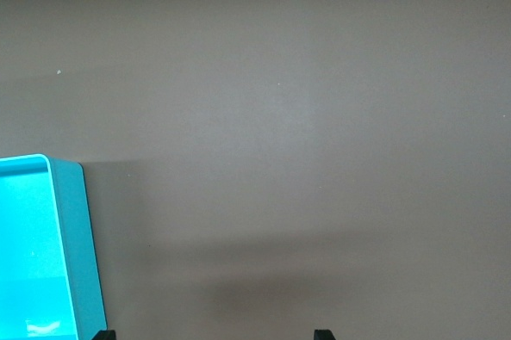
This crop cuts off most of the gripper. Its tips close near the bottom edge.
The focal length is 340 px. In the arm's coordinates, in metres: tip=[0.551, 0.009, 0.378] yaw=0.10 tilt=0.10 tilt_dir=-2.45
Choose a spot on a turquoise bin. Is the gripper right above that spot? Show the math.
Turquoise bin: pixel (81, 258)
Spot straight below the gripper: (251, 214)
Offset right in the picture ≈ -0.258 m
Offset up in the picture ≈ -0.058 m
Picture right, in the arm's axes = (cos(yaw), sin(yaw)) = (cos(0.10), sin(0.10)) = (0.995, 0.100)
Picture up, in the arm's axes = (-sin(yaw), cos(yaw)) = (-0.100, 0.995)
Move = offset right · picture right + offset up · picture up = -0.258 · (0.995, 0.100) + (-0.058) · (-0.100, 0.995) = (-0.251, -0.084) m
Target = tip + move = (0.551, 0.009) + (-0.251, -0.084) = (0.300, -0.075) m
Length of the move = √((-0.251)² + (-0.084)²) = 0.265 m
Lined up (within 0.02 m)? 0.265 ≥ 0.02, so no
